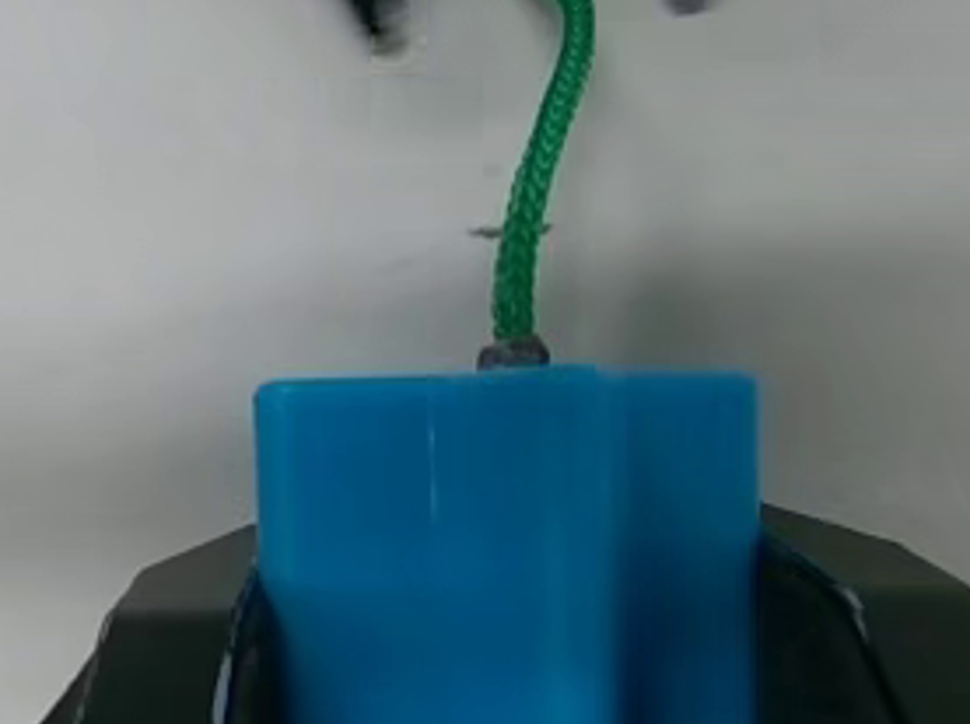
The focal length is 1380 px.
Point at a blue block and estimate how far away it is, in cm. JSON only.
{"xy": [506, 554], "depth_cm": 7.9}
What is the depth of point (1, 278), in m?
0.11
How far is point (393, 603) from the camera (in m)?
0.08
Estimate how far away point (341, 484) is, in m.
0.08
